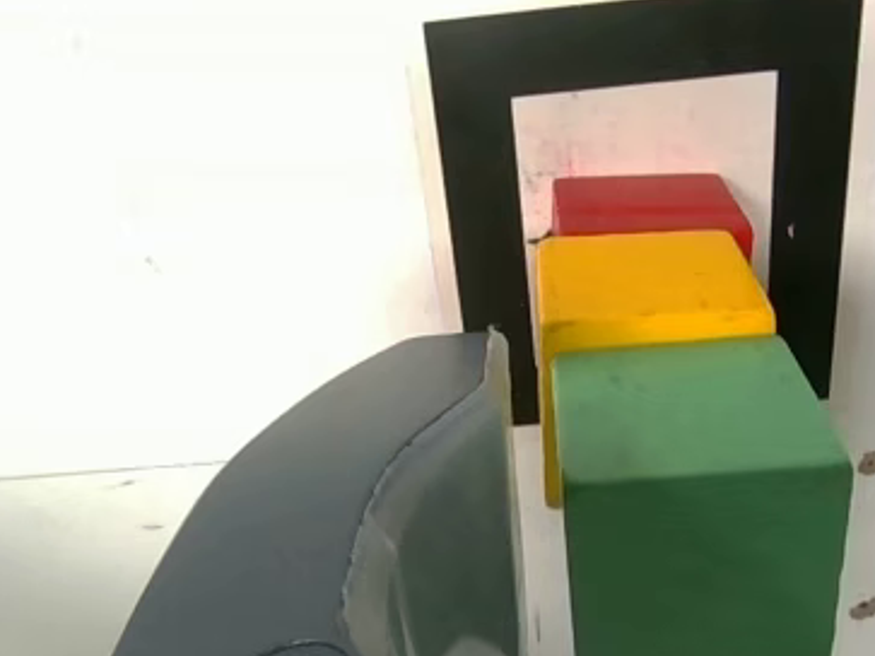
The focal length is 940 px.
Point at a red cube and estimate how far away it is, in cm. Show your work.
Location: (685, 201)
Endpoints: (554, 193), (747, 220)
Apparent size = √((747 - 554)² + (220 - 193)²) = 195 px
Real size ≈ 4.5 cm
Distance from the camera = focal length × real size / apparent size = 940 × 4.5 / 195 = 21.7 cm
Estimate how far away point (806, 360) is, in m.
0.253
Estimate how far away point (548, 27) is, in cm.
21.0
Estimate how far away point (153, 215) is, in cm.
23.3
